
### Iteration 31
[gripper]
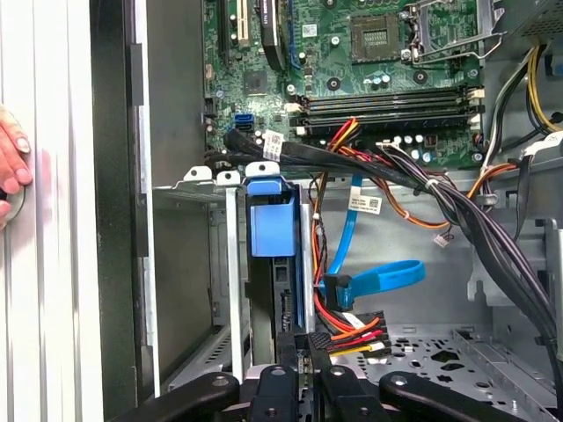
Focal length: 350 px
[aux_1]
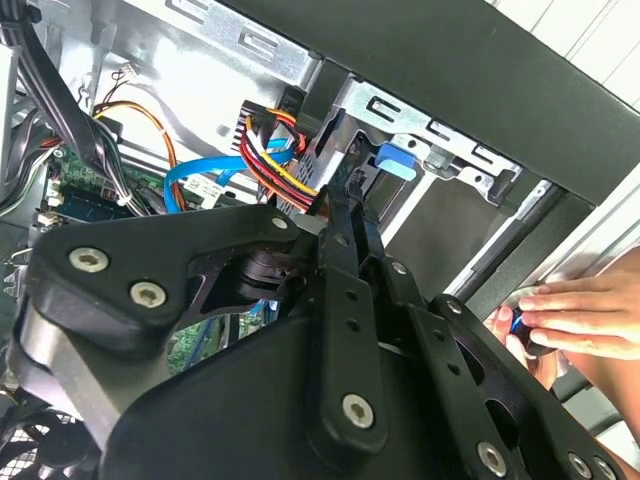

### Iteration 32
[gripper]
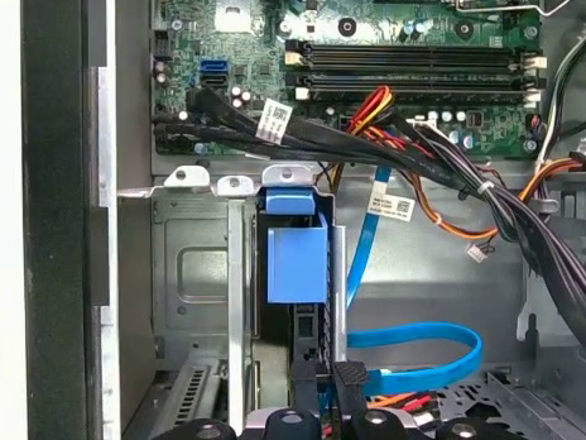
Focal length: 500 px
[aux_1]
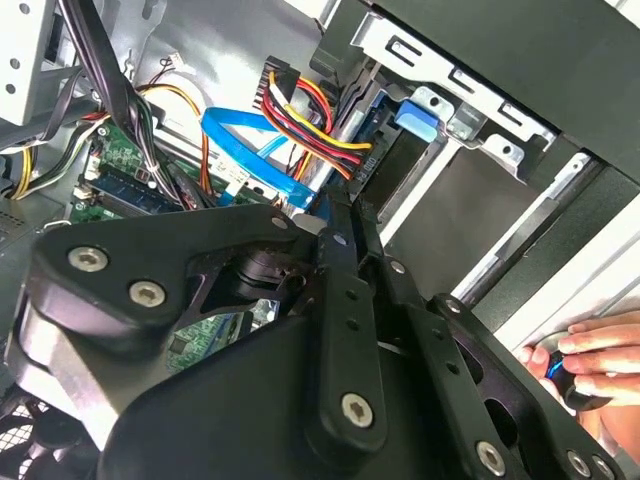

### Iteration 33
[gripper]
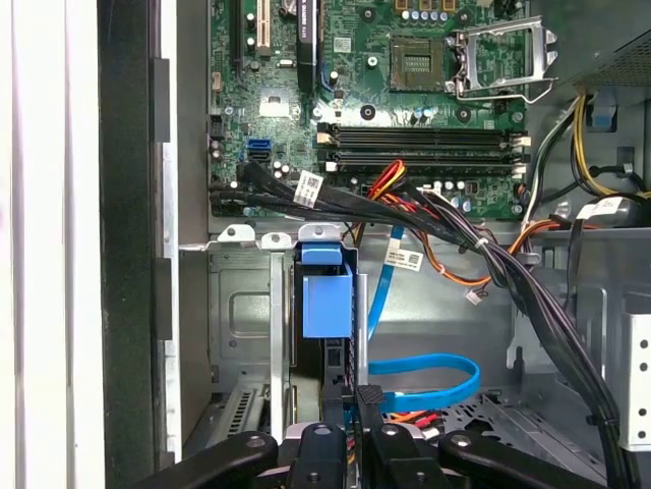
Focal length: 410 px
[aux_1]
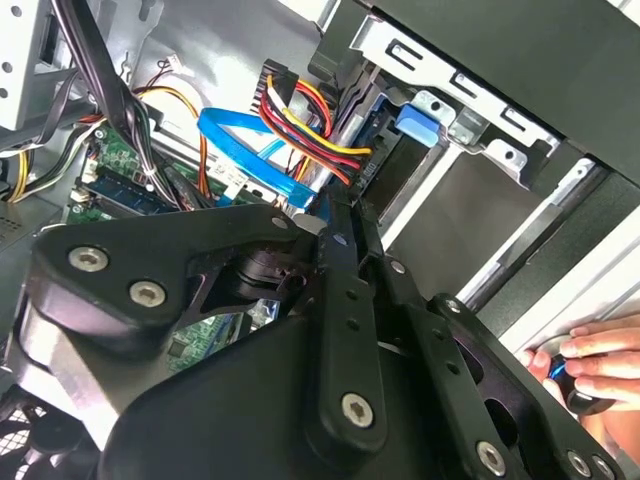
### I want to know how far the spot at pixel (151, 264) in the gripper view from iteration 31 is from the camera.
Roughly 17.4 centimetres.

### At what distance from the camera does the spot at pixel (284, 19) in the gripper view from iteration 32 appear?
Roughly 30.4 centimetres.

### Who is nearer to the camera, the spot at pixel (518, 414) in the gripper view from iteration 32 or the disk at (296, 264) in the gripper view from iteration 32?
The disk at (296, 264) in the gripper view from iteration 32.

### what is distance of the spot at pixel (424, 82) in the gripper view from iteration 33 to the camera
Roughly 30.8 centimetres.

